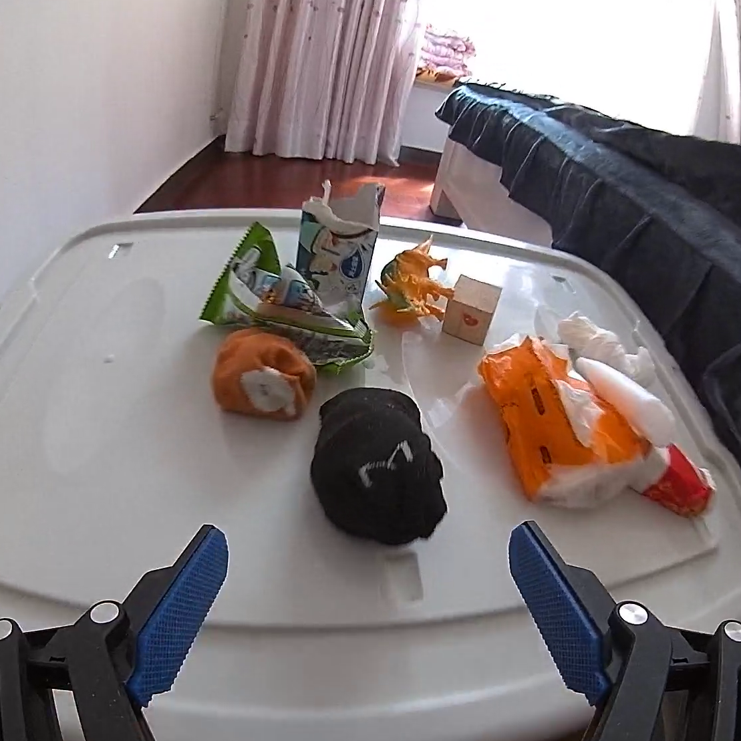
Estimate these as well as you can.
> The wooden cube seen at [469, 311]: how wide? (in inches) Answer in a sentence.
The wooden cube seen at [469, 311] is approximately 1.3 inches in width.
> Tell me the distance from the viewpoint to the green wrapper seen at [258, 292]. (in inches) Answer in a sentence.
The range from the camera to the green wrapper seen at [258, 292] is 8.8 inches.
